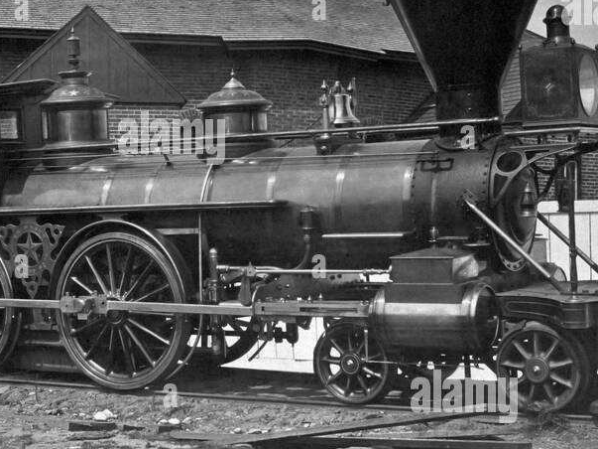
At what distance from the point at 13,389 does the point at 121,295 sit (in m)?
1.27

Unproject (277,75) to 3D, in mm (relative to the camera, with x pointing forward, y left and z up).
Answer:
(19068, 387, 2636)

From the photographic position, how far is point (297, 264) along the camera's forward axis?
8.91 meters

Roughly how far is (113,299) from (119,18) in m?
8.99

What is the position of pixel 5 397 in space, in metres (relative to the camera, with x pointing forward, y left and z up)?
(9.03, 2.51, -1.49)

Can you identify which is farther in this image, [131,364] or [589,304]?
[131,364]

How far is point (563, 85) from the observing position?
772cm

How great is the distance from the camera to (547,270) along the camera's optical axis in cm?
810

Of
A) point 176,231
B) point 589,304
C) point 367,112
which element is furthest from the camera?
point 367,112

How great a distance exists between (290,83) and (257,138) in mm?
10108

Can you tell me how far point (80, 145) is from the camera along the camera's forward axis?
32.6 ft

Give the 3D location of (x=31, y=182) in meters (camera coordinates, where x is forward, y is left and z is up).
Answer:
(9.72, 2.47, 0.39)

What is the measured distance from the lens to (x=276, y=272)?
28.6 feet

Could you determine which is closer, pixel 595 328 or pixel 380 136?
pixel 595 328

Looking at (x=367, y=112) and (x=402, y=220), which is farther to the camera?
(x=367, y=112)

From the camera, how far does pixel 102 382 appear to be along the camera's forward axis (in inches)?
357

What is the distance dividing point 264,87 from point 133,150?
941 cm

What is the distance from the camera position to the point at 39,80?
9681 millimetres

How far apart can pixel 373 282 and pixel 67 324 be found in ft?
9.06

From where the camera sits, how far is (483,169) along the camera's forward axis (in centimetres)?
815

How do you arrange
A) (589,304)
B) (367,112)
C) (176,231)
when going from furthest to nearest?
(367,112) > (176,231) > (589,304)

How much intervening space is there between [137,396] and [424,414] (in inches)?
101

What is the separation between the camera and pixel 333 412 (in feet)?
26.9
